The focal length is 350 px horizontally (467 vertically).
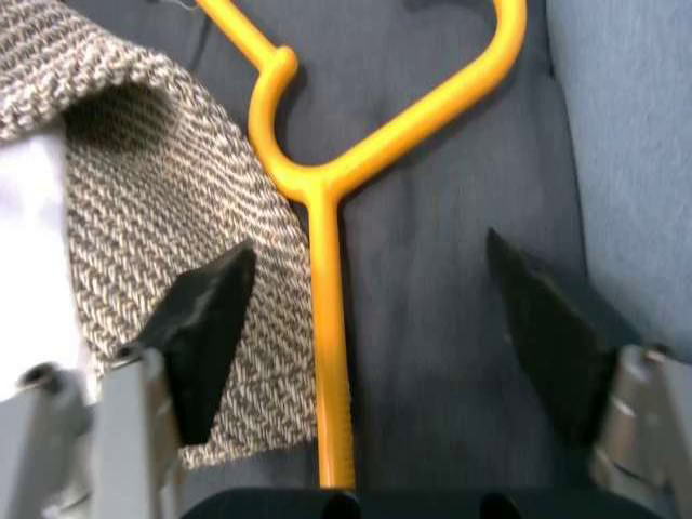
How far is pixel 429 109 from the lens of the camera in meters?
0.138

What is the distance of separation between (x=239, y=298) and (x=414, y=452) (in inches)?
2.92

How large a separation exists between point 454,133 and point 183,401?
0.408 ft

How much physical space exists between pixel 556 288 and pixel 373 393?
68mm

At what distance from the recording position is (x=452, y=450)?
12.3 centimetres

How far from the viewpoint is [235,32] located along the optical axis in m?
0.169

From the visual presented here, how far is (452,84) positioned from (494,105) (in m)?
0.023

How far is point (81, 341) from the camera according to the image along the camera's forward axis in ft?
0.430

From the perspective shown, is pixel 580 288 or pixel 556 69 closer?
pixel 580 288

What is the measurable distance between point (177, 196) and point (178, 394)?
81mm

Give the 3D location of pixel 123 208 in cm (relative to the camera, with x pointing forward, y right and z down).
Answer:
(13.9, -8.7, -1.6)

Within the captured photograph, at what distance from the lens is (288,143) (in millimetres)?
159

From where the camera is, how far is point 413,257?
0.138 meters

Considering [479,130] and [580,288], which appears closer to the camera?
[580,288]

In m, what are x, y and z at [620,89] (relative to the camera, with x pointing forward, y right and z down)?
(0.107, 0.086, -0.040)

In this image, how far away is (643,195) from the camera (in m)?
0.098

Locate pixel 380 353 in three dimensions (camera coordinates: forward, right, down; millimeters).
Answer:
(135, 14, 27)

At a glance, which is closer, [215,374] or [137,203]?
[215,374]

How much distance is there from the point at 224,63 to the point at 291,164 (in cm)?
6.6

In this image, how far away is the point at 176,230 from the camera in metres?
0.143

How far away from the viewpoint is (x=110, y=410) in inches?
2.69
